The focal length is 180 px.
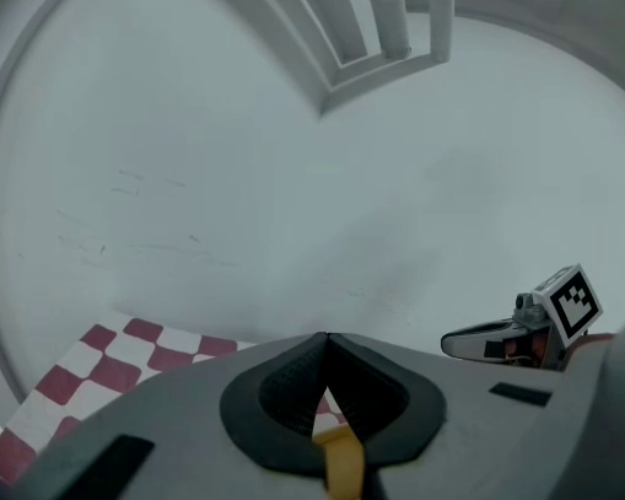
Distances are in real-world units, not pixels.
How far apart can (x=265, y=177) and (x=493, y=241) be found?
0.81 metres

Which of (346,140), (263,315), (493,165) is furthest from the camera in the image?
(263,315)

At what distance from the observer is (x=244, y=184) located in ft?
1.91

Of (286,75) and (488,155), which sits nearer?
(488,155)

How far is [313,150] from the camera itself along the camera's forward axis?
77.6cm

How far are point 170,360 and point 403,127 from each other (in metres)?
0.98

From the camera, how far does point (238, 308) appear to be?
747 millimetres

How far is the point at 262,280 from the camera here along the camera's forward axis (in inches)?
32.49

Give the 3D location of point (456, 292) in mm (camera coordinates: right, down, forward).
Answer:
(471, 148, 507)

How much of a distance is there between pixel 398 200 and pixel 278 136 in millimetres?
502

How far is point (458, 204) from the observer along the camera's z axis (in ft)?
1.64

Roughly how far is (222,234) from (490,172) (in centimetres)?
91.6

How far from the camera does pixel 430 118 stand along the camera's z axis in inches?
21.02

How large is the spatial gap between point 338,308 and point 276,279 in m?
0.31

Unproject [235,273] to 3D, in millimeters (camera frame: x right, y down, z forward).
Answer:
(-292, 89, 677)

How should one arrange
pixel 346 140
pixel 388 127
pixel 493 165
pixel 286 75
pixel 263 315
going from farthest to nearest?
pixel 263 315 > pixel 346 140 > pixel 388 127 > pixel 286 75 > pixel 493 165

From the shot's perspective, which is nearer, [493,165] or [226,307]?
[493,165]

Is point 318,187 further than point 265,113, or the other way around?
point 318,187

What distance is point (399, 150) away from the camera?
0.60m

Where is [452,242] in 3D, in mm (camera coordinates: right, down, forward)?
(457, -21, 514)

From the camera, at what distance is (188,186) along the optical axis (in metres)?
0.43

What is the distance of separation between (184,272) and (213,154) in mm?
349

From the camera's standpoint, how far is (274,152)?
636mm
